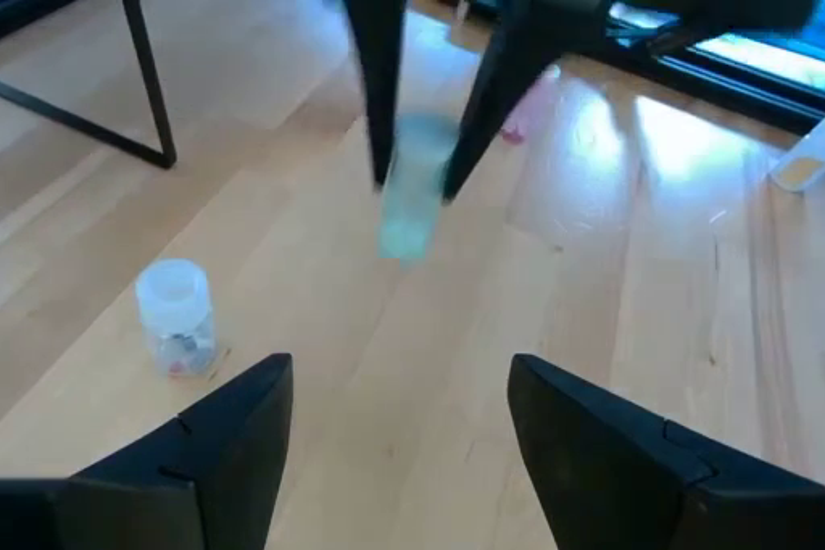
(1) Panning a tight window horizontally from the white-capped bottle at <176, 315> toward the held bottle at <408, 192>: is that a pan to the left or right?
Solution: right
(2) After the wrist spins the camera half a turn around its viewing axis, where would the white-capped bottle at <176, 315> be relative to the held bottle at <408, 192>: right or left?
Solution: right
